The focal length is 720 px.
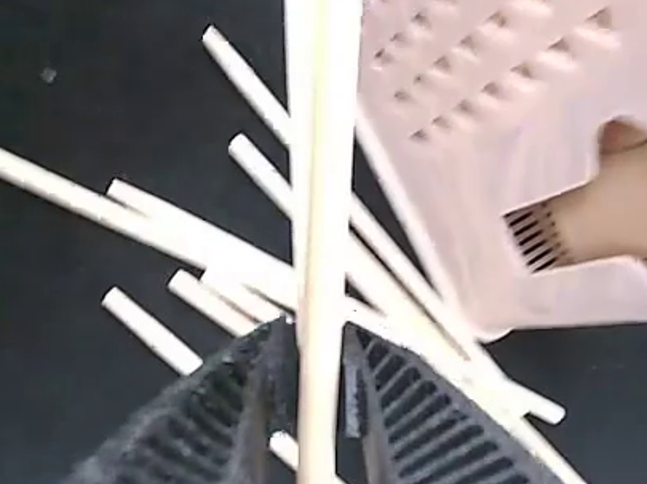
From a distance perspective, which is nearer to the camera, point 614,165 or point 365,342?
point 365,342

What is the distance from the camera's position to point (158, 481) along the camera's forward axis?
93 millimetres

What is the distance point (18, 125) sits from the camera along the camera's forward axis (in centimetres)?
23.8

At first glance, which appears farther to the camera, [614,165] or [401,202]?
[401,202]

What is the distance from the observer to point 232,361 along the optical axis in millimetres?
115

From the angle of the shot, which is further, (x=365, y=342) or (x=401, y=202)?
(x=401, y=202)

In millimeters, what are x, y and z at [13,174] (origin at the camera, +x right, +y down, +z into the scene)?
(-97, -21, 236)

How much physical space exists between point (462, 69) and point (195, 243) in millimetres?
106

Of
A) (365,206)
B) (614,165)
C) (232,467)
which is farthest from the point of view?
(365,206)

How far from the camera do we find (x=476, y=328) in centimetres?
28.2

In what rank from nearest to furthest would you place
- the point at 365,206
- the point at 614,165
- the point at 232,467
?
the point at 232,467 < the point at 614,165 < the point at 365,206

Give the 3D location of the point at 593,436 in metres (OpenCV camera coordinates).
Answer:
(0.112, 0.081, 0.296)

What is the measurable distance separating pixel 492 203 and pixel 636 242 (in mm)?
51

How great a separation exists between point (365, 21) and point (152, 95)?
76 mm

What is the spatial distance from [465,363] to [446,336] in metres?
0.013

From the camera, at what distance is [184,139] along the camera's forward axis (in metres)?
0.253

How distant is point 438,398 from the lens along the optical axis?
0.109 metres

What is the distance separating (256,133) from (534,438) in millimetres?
160

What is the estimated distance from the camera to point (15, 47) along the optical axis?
0.790 feet

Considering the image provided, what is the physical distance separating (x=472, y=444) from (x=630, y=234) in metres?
0.125

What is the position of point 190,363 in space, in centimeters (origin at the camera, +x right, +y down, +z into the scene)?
(-4.4, 4.0, 24.3)

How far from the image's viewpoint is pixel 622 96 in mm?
173

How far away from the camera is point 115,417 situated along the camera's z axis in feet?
0.771
